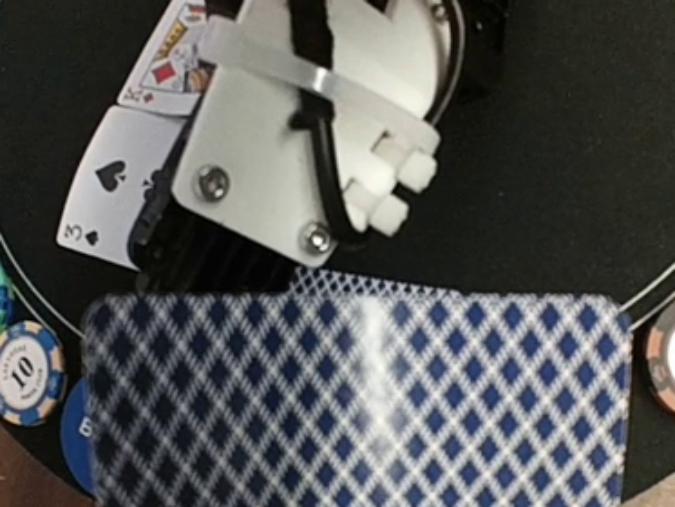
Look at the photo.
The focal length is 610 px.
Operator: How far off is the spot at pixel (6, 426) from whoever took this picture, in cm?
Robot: Approx. 21.5 cm
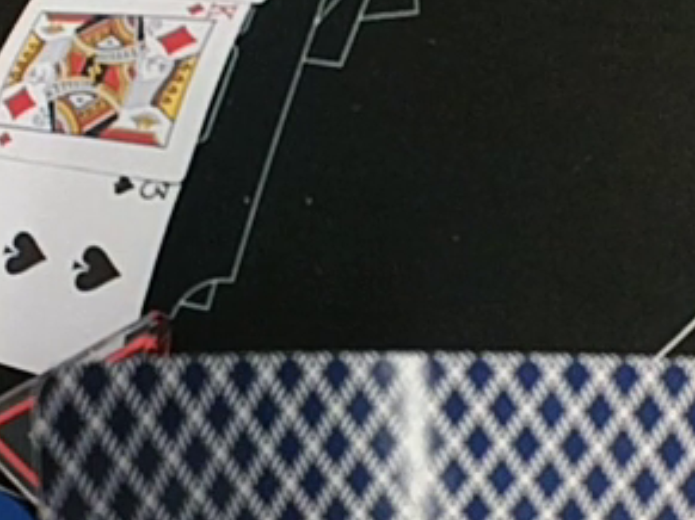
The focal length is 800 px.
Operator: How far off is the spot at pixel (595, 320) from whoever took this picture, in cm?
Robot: Approx. 17.9 cm
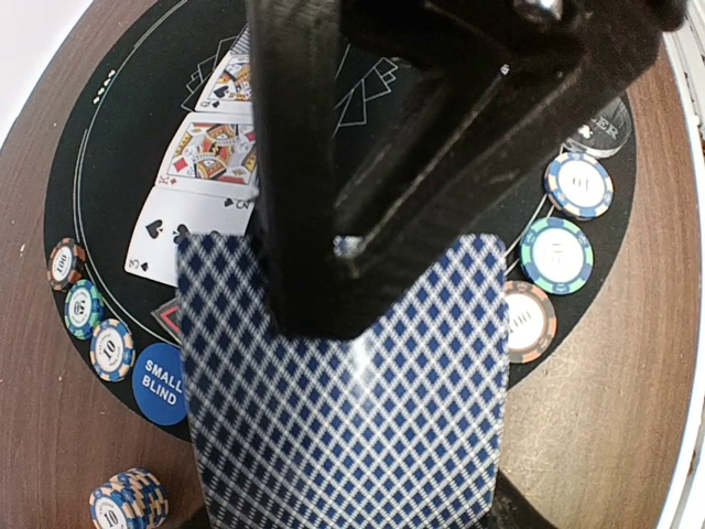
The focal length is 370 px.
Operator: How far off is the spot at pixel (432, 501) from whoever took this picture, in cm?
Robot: Approx. 6.2 cm
